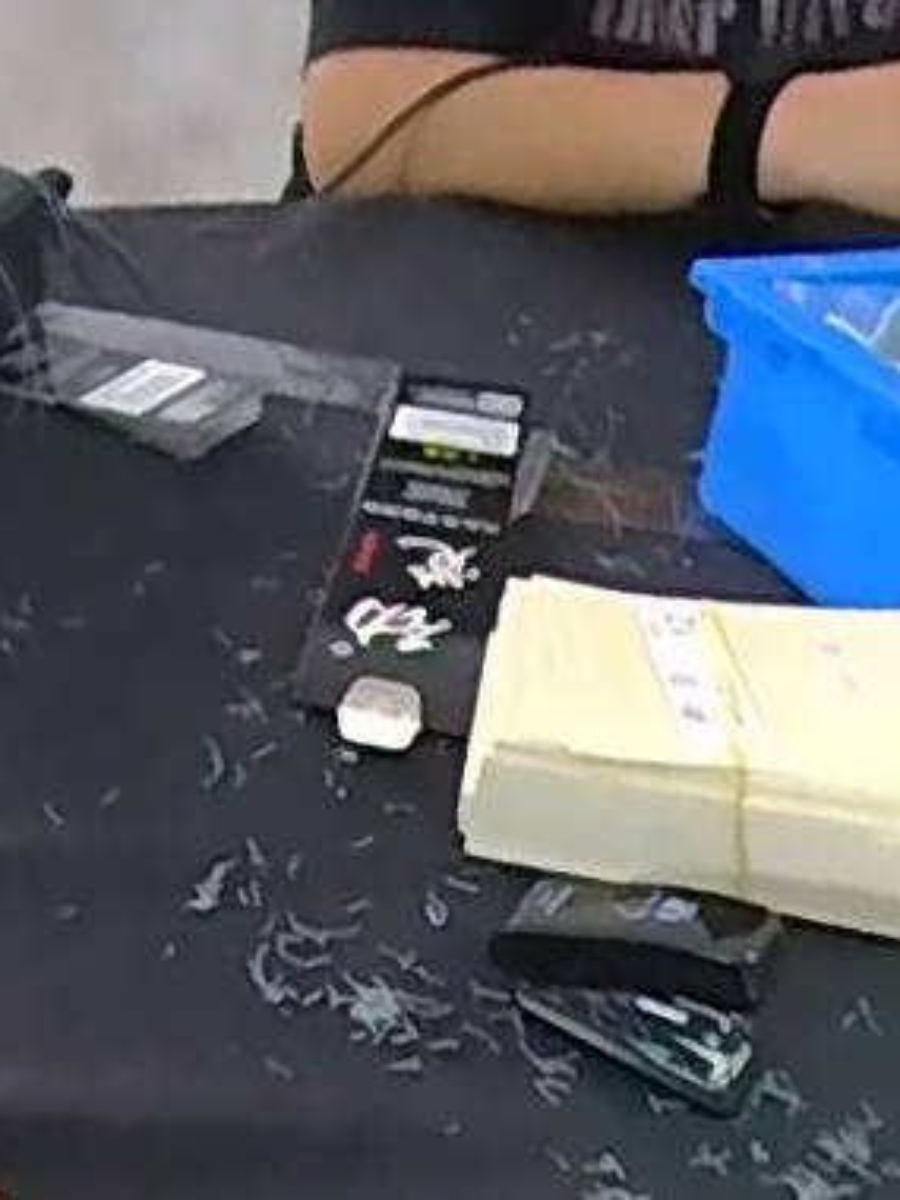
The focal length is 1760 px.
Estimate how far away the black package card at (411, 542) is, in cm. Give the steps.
Opposite edges: (461, 379), (365, 747)
True span ≈ 11.5 cm
Span in the image = √((461 − 365)² + (747 − 379)²) = 380 px
Depth = focal length × true span / span in the image = 1760 × 11.5 / 380 = 53.3 cm
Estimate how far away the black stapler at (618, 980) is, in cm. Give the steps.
Opposite edges: (490, 944), (761, 1001)
True span ≈ 5.6 cm
Span in the image = √((761 − 490)² + (1001 − 944)²) = 277 px
Depth = focal length × true span / span in the image = 1760 × 5.6 / 277 = 35.6 cm
